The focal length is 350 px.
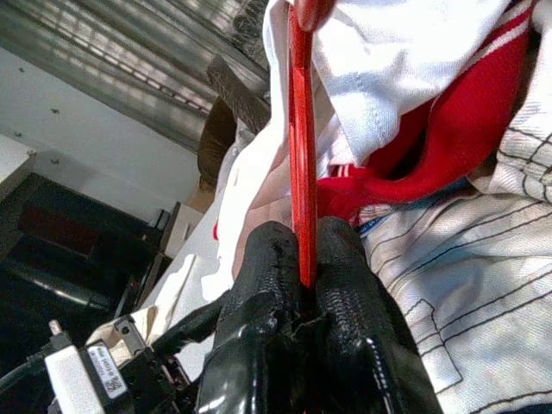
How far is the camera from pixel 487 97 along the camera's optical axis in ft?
0.42

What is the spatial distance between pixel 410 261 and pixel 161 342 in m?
0.16

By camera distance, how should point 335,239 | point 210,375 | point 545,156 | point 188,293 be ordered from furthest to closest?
point 188,293
point 545,156
point 335,239
point 210,375

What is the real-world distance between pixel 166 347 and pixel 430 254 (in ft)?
0.56

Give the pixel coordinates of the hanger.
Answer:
(301, 172)

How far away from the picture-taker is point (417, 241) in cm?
18.0

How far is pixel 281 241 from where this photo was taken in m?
0.08

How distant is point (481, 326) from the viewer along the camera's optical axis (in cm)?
13.0

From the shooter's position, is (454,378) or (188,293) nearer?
(454,378)

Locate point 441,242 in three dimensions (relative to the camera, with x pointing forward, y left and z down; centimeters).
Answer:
(16.7, -7.9, 1.9)

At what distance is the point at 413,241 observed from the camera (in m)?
0.18

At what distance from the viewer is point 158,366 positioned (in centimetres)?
21.3

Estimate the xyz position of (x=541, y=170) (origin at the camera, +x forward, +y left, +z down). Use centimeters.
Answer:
(11.9, -9.1, -1.1)

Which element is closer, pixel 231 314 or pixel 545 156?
pixel 231 314

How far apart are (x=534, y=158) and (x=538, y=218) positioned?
0.03 meters

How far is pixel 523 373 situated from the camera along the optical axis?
0.375 ft

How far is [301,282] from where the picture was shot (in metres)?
0.07
